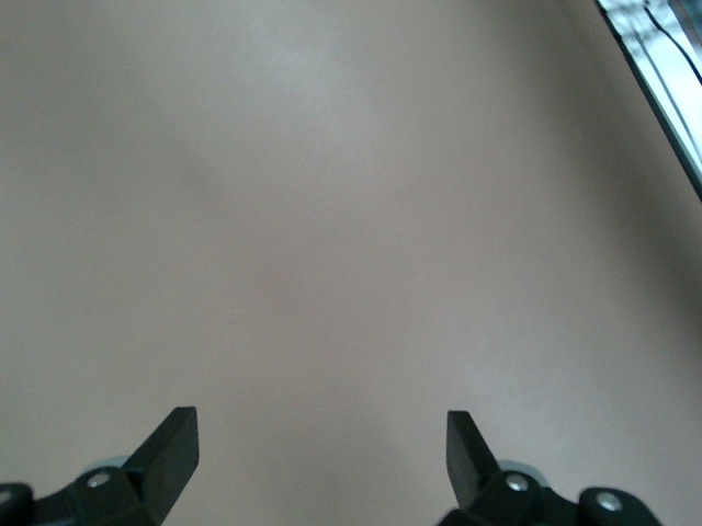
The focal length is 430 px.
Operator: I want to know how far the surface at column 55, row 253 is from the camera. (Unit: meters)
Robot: 0.470 m.
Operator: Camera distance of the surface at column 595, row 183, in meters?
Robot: 0.485 m.
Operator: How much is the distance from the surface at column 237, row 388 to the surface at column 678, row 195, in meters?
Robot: 0.558 m.
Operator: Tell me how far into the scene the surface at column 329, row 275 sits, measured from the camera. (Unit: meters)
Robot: 0.482 m.
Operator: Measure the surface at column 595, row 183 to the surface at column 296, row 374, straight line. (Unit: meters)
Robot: 0.407 m.
